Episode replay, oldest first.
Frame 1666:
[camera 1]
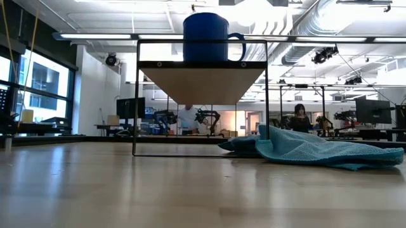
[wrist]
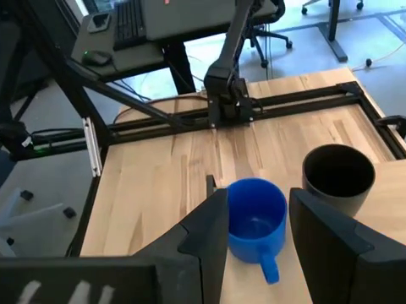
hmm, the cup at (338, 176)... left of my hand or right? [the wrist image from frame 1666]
Right.
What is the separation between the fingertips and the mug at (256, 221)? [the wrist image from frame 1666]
About 304 millimetres.
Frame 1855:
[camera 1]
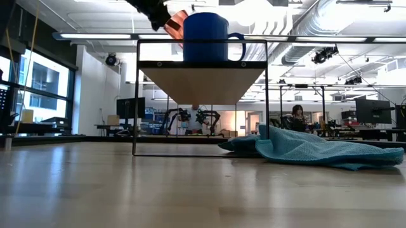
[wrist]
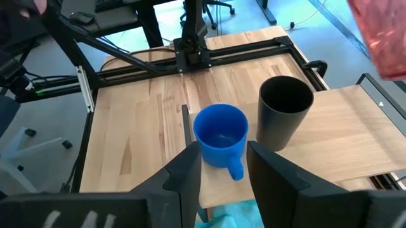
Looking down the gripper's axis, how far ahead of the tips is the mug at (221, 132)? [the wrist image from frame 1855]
About 261 millimetres.
